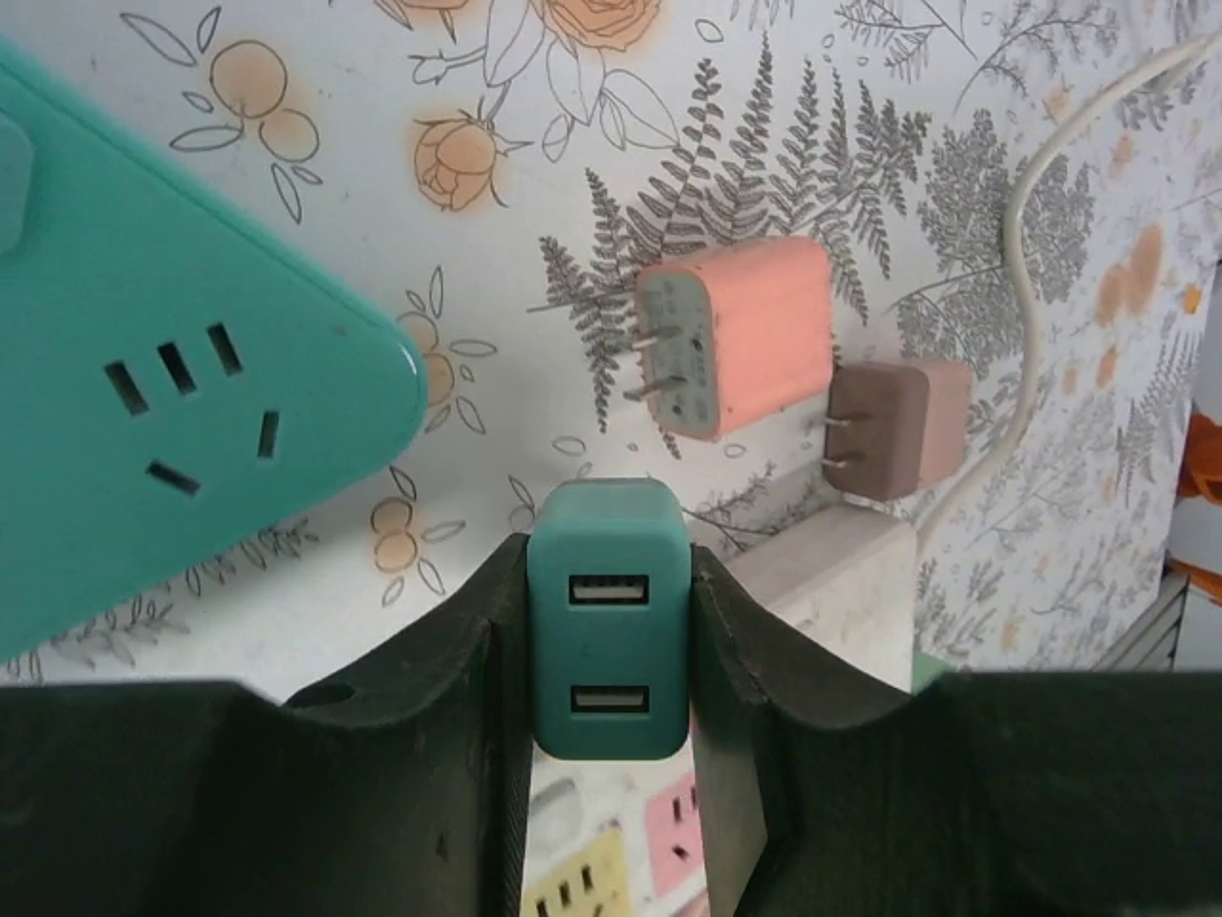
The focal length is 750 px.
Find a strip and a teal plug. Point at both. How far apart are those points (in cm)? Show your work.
Strip: pixel (594, 870), depth ≈ 17.6 cm
Teal plug: pixel (606, 646), depth ≈ 11.8 cm
Gap across the image ≈ 6.8 cm
Depth gap = 17.6 − 11.8 = 5.8 cm
Total distance = √(gap across the image² + depth gap²) = √(6.8² + 5.8²) = 8.9 cm
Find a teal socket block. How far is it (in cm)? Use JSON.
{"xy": [153, 440], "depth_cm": 9.7}
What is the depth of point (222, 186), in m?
0.12
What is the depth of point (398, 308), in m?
0.15
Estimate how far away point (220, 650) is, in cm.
14.2
